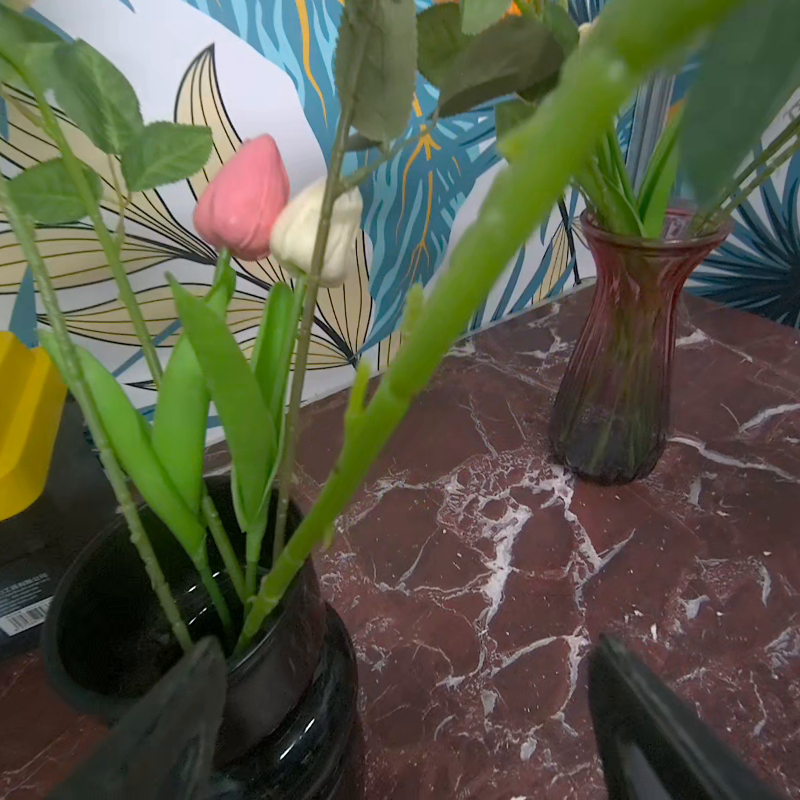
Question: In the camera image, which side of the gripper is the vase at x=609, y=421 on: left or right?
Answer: right

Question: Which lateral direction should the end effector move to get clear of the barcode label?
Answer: right

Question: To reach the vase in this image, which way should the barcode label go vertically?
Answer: up

